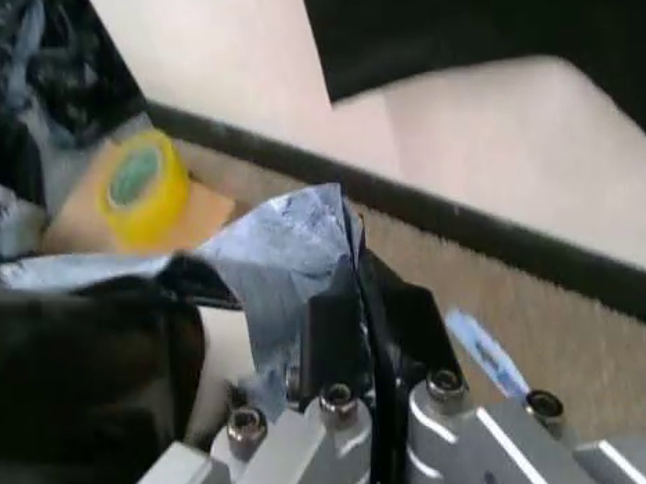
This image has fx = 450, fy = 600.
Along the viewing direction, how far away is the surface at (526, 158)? 41.2cm
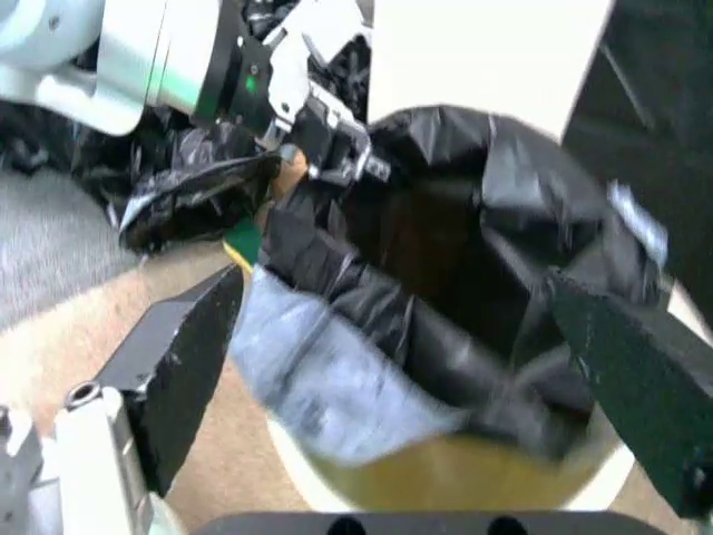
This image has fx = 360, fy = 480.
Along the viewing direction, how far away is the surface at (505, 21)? 52.6cm
